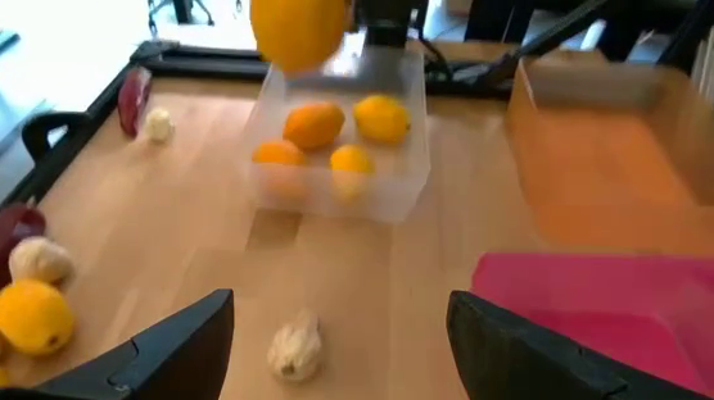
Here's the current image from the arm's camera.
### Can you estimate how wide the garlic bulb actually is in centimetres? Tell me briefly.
About 3.9 centimeters.

